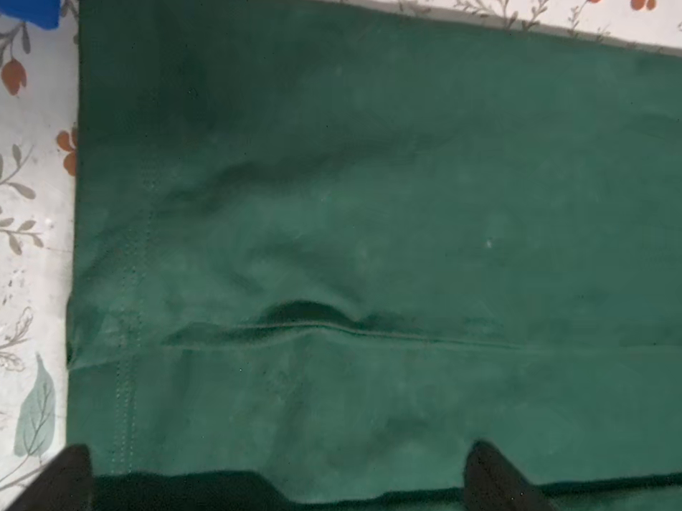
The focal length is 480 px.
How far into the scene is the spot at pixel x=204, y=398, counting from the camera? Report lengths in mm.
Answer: ~181 mm
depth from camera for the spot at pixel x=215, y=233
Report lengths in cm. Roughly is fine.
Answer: ~17 cm
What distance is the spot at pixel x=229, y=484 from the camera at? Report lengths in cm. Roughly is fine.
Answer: ~19 cm
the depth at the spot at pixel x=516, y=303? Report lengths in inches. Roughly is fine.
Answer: ~8 in
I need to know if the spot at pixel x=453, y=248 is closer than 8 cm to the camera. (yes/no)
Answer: no
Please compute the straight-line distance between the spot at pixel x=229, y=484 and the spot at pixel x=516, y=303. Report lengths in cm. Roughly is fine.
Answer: ~13 cm
